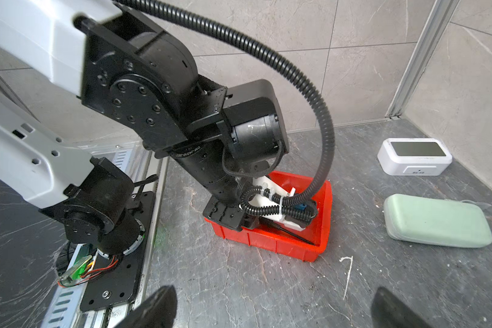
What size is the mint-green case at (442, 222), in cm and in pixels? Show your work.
True span ≈ 17.5 cm
Endpoints: (384, 215), (490, 228)
Span in the image = √((490 - 384)² + (228 - 215)²) = 107 px
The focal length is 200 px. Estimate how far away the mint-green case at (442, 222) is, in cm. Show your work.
Depth = focal length × true span / span in the image = 200 × 17.5 / 107 = 32.7 cm
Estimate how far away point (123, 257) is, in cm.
33.4
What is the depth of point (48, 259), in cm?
33.6
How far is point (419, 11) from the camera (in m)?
0.517
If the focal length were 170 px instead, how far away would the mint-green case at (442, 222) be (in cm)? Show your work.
Depth = focal length × true span / span in the image = 170 × 17.5 / 107 = 27.8 cm
